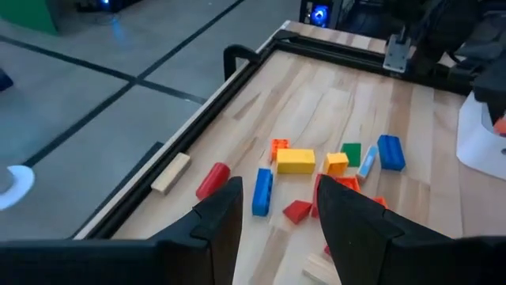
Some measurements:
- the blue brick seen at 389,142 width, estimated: 3.6cm
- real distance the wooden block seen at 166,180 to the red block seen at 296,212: 20.6cm
